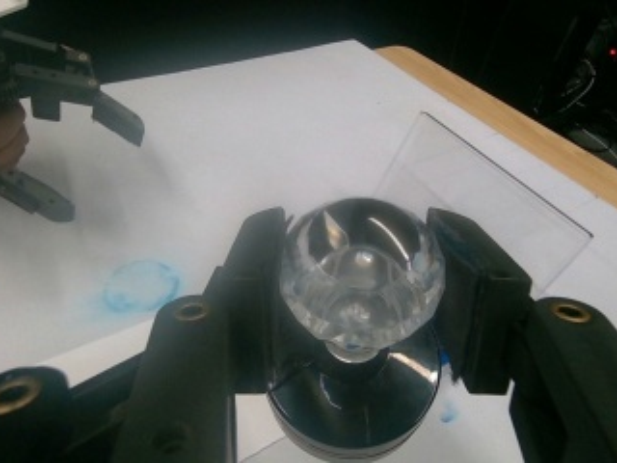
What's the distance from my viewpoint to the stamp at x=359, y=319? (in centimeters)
About 7.5 cm
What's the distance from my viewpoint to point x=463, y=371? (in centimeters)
About 8.2 cm
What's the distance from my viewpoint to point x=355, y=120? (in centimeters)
About 45.4 cm
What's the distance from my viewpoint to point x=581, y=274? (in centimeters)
About 31.3 cm
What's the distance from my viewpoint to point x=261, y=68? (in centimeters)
About 52.9 cm
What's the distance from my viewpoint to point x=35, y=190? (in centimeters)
About 25.0 cm
